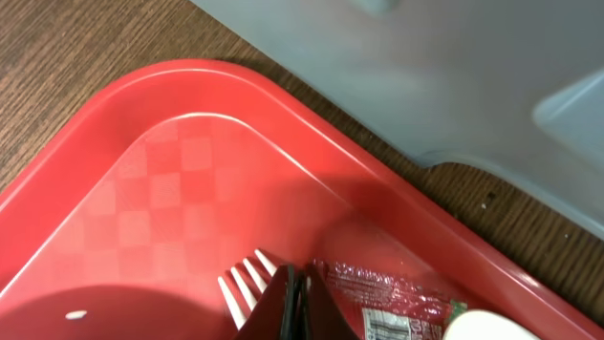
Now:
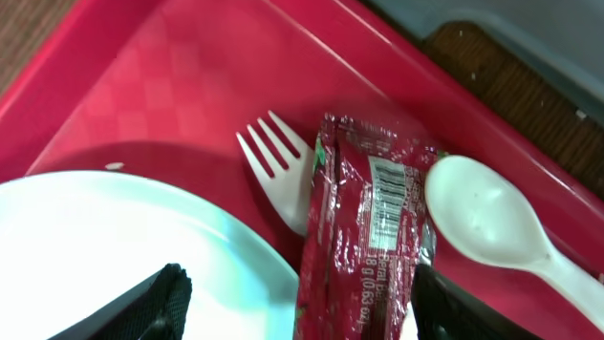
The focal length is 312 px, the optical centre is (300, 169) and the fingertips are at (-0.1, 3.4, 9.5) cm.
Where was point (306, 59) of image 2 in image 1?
[295, 191]
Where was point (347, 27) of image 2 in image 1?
[338, 162]
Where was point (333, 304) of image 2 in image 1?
out of view
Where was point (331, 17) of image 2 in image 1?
[321, 149]
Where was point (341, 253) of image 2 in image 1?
out of view
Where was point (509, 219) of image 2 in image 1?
out of view
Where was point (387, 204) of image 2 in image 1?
out of view
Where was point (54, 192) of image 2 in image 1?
out of view
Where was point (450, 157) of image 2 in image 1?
[472, 311]
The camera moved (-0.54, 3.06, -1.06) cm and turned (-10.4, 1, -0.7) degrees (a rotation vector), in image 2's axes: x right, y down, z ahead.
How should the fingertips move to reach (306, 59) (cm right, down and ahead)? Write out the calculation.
In image 1: (295, 191)
Lens distortion: small
Without the rotation = (295, 191) rotated by (10.4, -1, 0.7) degrees = (290, 134)
Parallax in y = 134 − 59 = 75 px
Pixels from centre = 134 − 169 = -35 px
Depth = (focal length × move down − pixels from centre × move ahead) ÷ parallax = (312 × 3.06 − (-35) × (-1.06)) ÷ 75 = (954.72 − 37.1) ÷ 75 = 917.62 ÷ 75 = 12.2 cm
Right of the camera = (x − centre x) × depth ÷ focal length = (306 − 300) × 12.2 ÷ 312 = 0.2 cm
Down from the camera = (y − centre y) × depth ÷ focal length = (59 − 169) × 12.2 ÷ 312 = -4.3 cm
From the fingertips = (right, down, depth) − fingertips = (0.2, -4.3, 12.2) − (-0.1, 3.4, 9.5) = (0.3, -7.7, 2.7) cm
Between the fingers? no
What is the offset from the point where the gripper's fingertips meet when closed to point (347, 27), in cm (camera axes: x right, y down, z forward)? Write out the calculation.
In image 1: (338, 162)
Lens distortion: small
Without the rotation = (338, 162) rotated by (10.4, -1, 0.7) degrees = (334, 105)
Parallax in y = 105 − 27 = 78 px
Pixels from centre = 105 − 169 = -64 px
Depth = (focal length × move down − pixels from centre × move ahead) ÷ parallax = (312 × 3.06 − (-64) × (-1.06)) ÷ 78 = (954.72 − 67.84) ÷ 78 = 886.88 ÷ 78 = 11.4 cm
Right of the camera = (x − centre x) × depth ÷ focal length = (347 − 300) × 11.4 ÷ 312 = 1.7 cm
Down from the camera = (y − centre y) × depth ÷ focal length = (27 − 169) × 11.4 ÷ 312 = -5.2 cm
From the fingertips = (right, down, depth) − fingertips = (1.7, -5.2, 11.4) − (-0.1, 3.4, 9.5) = (1.8, -8.6, 1.9) cm
Between the fingers? no
